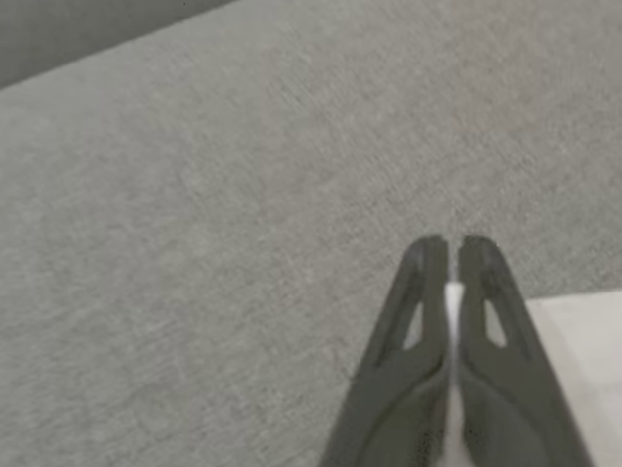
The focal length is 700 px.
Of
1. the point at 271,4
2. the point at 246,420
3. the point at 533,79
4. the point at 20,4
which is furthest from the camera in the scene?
the point at 20,4

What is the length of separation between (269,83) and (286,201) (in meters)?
0.045

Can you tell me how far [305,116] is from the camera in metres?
0.200

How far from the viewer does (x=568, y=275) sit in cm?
16.2

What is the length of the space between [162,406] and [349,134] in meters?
0.084

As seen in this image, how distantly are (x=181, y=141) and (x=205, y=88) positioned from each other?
0.022m

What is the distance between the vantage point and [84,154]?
8.12 inches

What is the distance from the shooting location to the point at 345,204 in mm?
181

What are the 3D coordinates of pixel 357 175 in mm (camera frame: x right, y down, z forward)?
(13, -15, 186)

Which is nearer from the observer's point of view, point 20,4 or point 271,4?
point 271,4

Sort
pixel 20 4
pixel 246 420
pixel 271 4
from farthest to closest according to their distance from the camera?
1. pixel 20 4
2. pixel 271 4
3. pixel 246 420

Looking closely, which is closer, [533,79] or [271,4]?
[533,79]

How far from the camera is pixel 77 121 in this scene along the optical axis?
0.216 meters

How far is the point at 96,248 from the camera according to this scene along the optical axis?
18.6 centimetres

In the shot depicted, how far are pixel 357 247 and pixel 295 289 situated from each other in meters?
0.018

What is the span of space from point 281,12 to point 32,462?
0.149 metres

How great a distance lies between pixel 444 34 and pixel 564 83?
0.041m

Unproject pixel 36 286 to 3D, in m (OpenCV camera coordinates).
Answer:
(-0.065, 0.012, 0.183)

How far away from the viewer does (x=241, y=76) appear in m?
0.216

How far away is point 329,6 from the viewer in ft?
0.753

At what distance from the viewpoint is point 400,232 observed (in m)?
0.175

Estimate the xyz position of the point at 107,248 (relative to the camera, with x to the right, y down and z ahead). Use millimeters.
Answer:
(-49, 3, 185)
